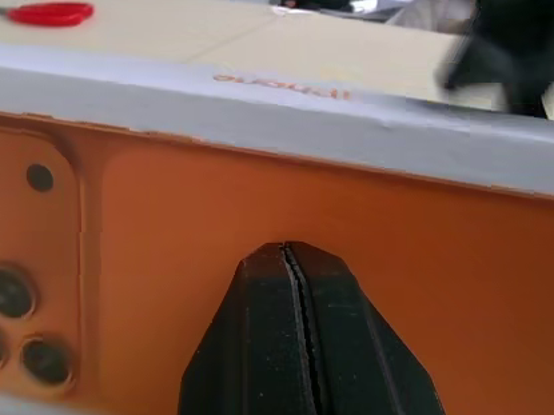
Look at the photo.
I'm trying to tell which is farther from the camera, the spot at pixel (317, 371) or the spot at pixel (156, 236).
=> the spot at pixel (156, 236)
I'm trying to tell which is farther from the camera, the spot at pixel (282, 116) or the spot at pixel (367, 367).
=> the spot at pixel (282, 116)
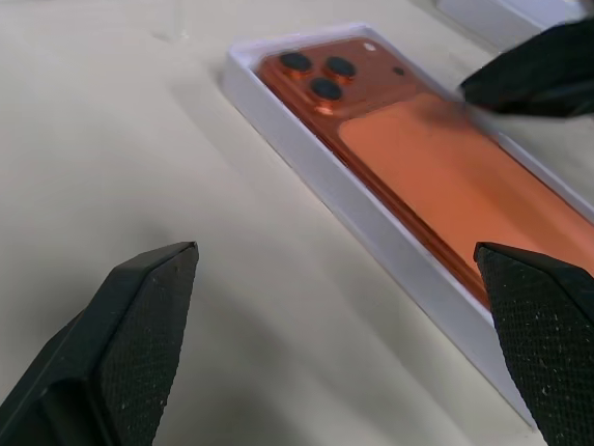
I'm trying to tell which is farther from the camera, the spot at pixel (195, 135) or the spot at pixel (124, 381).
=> the spot at pixel (195, 135)
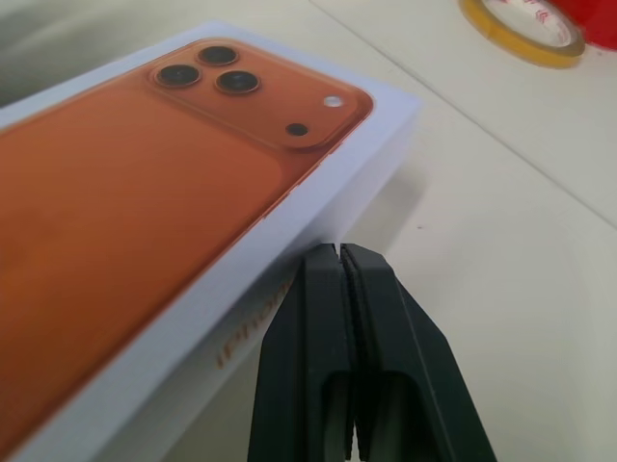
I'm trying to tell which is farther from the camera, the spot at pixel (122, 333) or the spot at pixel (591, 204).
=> the spot at pixel (591, 204)
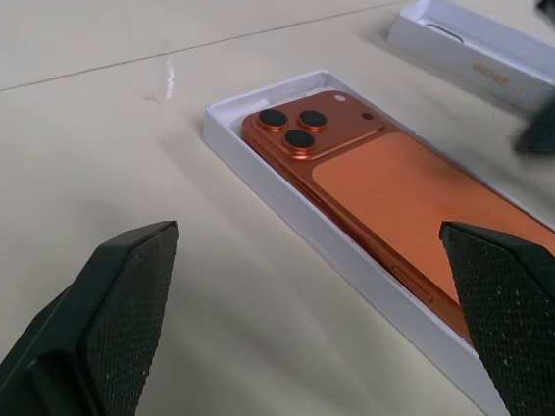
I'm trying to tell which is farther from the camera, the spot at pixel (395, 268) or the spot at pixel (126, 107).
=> the spot at pixel (126, 107)
